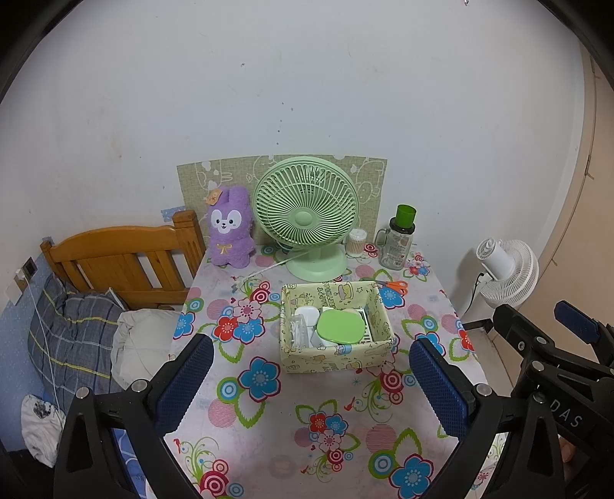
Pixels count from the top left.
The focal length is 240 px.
Ranking the spot at pixel (x=344, y=110) and the spot at pixel (x=118, y=298) by depth, the farther comes out as the spot at pixel (x=118, y=298).
Ranking the spot at pixel (x=262, y=195) and the spot at pixel (x=399, y=215) by depth, the farther comes out as the spot at pixel (x=399, y=215).
Ranking the spot at pixel (x=165, y=372) and the spot at pixel (x=167, y=143) by depth, the farther comes out as the spot at pixel (x=167, y=143).
In the real scene, the spot at pixel (x=262, y=195) and the spot at pixel (x=165, y=372) are separated by 42 cm, point to point.
In this image, the depth of the spot at pixel (x=317, y=289) is roughly 48 cm.
The distance separating the spot at pixel (x=344, y=110) and the spot at pixel (x=399, y=215) is roughly 31 cm.
